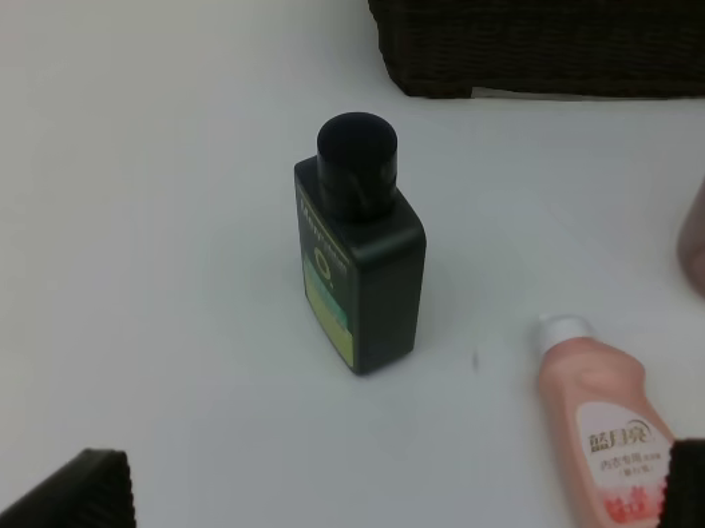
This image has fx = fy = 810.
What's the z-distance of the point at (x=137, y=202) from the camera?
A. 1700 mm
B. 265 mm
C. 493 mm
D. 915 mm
C. 493 mm

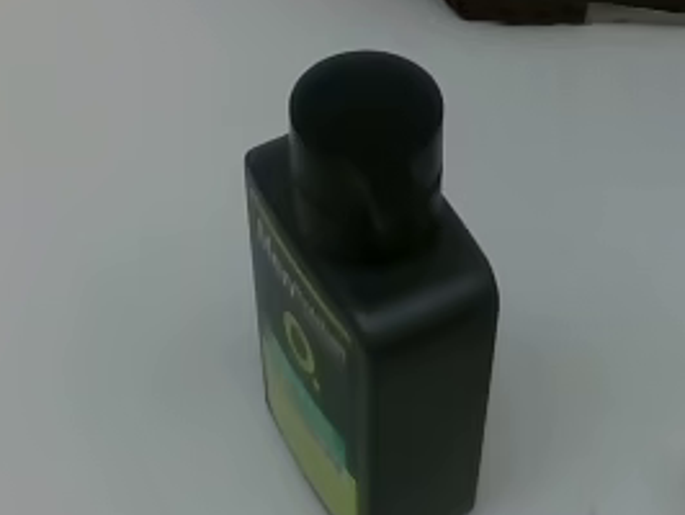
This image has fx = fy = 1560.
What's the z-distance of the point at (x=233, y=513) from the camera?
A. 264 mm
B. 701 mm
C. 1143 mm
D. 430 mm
D. 430 mm

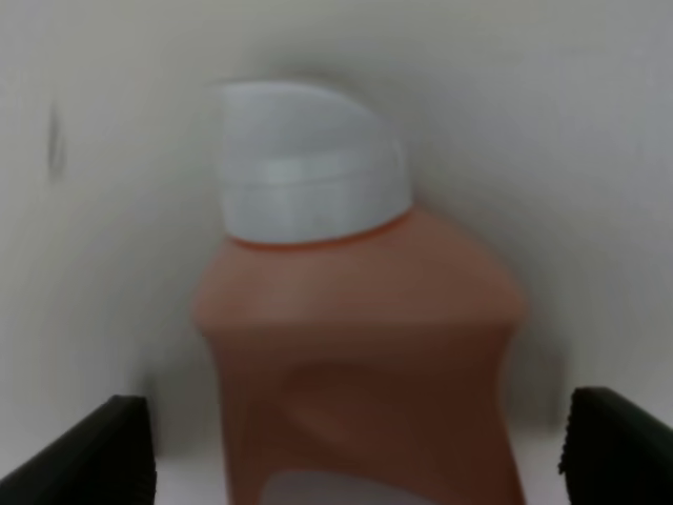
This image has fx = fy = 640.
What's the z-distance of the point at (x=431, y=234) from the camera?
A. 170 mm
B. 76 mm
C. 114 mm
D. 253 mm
C. 114 mm

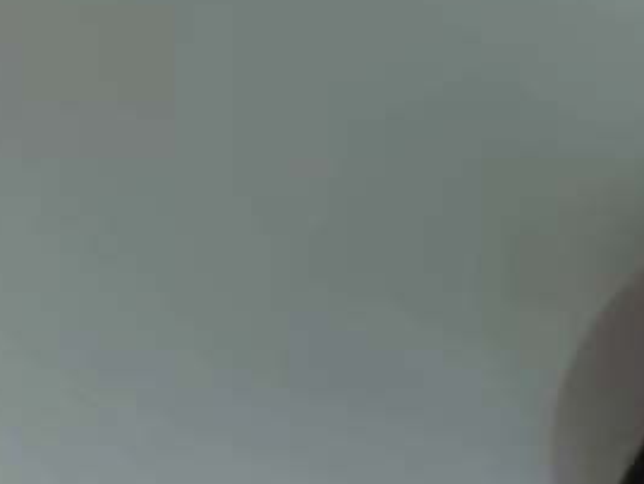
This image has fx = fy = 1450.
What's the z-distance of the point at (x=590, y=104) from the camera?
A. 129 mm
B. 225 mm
B. 225 mm

